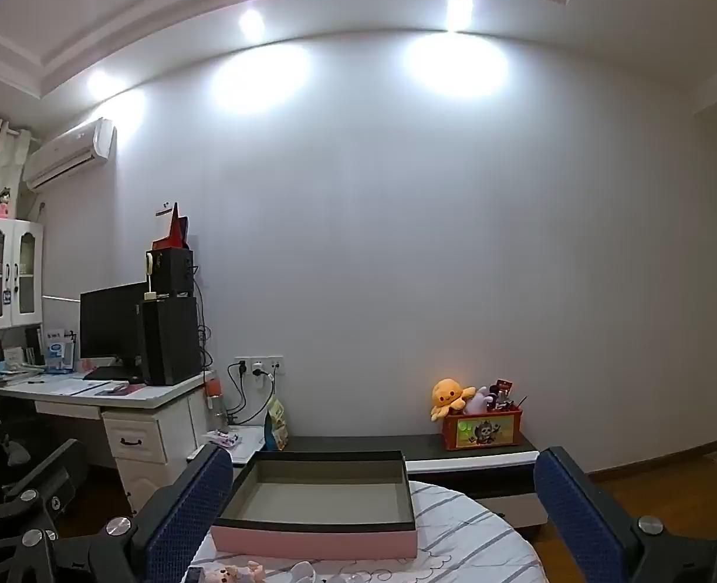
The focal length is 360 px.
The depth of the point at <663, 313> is 1.45 m.
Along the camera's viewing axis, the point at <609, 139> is 1.52 m out.
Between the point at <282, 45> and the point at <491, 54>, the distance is 1.13 m.
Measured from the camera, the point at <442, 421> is 1.51 m away.
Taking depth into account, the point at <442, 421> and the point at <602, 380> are 0.87 m apart.
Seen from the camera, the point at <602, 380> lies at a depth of 1.47 m.
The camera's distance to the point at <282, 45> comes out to 1.67 m.
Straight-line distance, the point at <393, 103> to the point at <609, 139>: 1.18 m.
